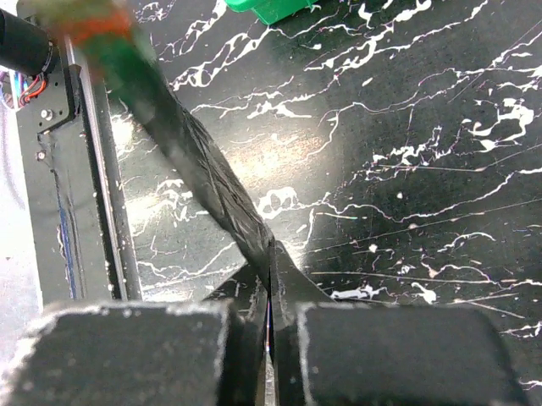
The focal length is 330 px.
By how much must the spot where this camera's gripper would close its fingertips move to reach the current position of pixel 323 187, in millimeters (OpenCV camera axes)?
(46, -37, 148)

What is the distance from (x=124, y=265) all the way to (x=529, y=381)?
0.391 m

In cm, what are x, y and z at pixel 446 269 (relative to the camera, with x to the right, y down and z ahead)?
(13.5, 4.9, 25.8)

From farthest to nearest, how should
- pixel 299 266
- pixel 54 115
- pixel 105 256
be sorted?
1. pixel 54 115
2. pixel 105 256
3. pixel 299 266

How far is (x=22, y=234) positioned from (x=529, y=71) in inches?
23.06

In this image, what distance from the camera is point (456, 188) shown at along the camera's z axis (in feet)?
0.846

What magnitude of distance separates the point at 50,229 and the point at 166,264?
7.37 inches

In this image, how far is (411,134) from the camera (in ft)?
0.892

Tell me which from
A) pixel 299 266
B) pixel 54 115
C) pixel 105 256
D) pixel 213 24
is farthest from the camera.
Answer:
pixel 54 115

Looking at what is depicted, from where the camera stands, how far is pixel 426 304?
0.860 ft

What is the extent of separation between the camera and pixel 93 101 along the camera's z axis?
41.5cm

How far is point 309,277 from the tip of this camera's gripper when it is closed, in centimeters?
16.0

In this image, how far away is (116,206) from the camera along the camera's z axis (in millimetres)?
393

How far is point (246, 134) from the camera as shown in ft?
1.080

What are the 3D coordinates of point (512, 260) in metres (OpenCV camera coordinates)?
(0.176, 0.040, 0.242)

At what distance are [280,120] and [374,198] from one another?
0.114 meters

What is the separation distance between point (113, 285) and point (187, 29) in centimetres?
30.4

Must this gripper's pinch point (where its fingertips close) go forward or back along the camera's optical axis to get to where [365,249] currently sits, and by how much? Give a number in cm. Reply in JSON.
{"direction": "forward", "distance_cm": 13.3}

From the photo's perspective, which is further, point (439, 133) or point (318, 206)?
point (318, 206)

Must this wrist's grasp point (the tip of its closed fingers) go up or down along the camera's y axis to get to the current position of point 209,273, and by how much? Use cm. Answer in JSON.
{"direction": "down", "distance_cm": 4.9}

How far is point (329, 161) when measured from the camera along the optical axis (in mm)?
297

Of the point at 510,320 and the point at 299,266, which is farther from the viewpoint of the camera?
the point at 299,266

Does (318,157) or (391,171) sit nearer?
(391,171)

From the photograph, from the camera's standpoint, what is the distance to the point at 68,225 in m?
0.415

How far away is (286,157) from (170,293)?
0.191 m

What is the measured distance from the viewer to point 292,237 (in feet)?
1.006

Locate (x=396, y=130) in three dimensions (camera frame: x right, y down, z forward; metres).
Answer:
(0.102, -0.063, 0.276)
